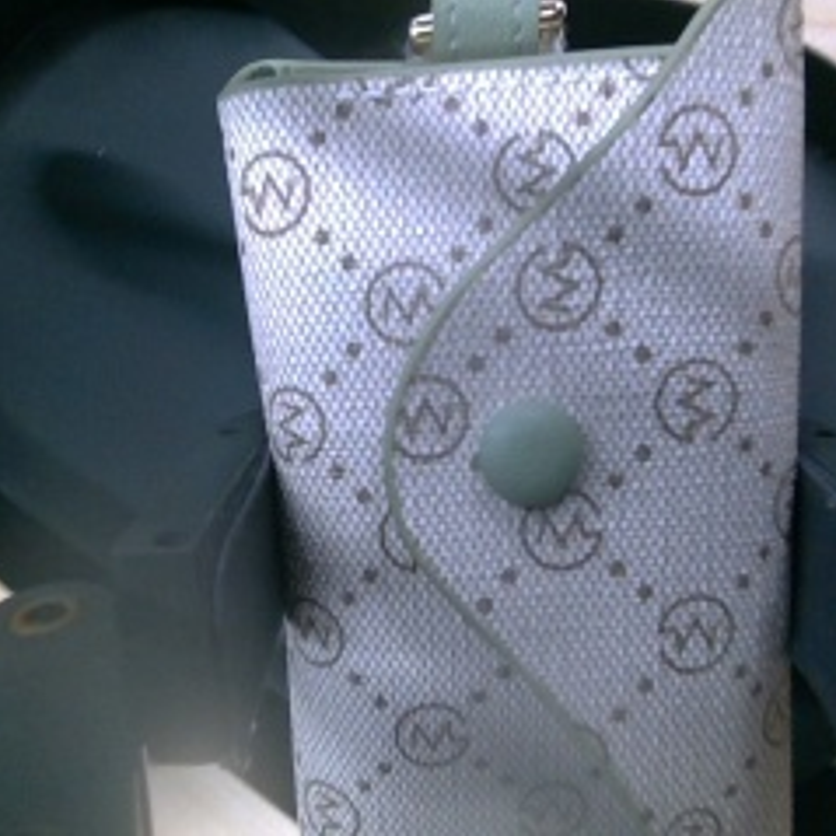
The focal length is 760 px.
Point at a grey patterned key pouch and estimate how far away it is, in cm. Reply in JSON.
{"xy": [519, 211], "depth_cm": 7.2}
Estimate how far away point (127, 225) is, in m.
0.203
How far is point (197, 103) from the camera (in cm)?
19.5
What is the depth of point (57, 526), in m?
0.205
